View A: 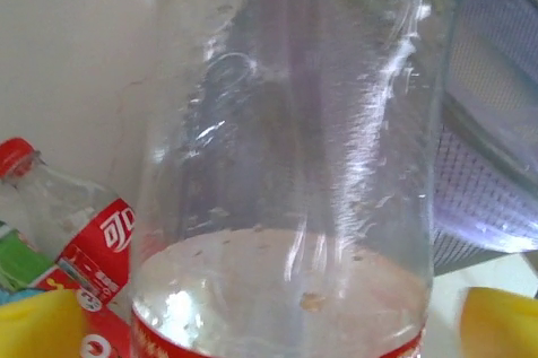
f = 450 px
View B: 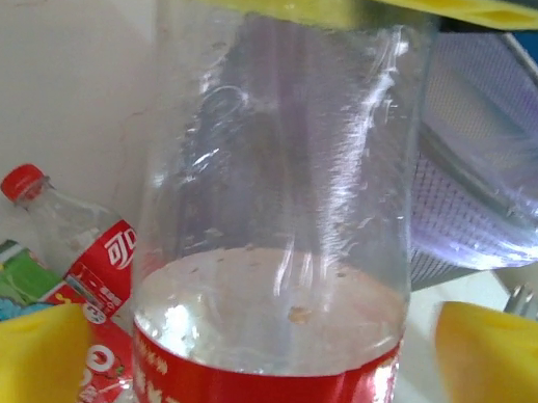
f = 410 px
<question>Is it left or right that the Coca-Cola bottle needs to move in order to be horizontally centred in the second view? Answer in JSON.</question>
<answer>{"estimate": "right"}</answer>
